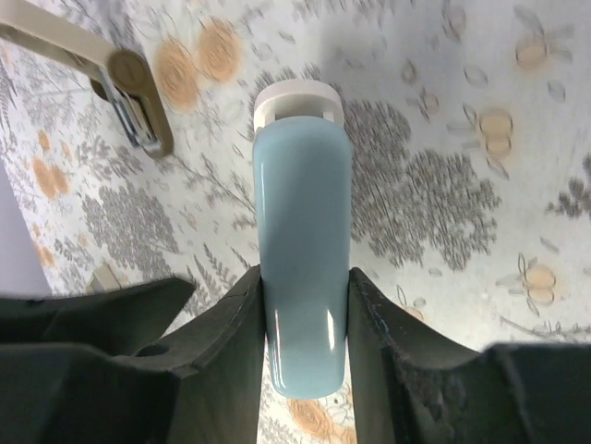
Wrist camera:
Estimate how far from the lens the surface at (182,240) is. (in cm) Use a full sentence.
The surface at (182,240) has a depth from the camera of 29.9 centimeters.
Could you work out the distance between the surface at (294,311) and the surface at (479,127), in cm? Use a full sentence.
The direct distance between the surface at (294,311) and the surface at (479,127) works out to 9.2 centimeters.
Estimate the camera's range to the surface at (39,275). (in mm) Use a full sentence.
The z-distance from the camera to the surface at (39,275) is 604 millimeters.
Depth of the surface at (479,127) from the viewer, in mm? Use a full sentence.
Seen from the camera, the surface at (479,127) lies at a depth of 141 millimeters.
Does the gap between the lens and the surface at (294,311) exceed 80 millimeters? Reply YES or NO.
YES.
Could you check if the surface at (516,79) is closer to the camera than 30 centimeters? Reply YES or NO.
YES.
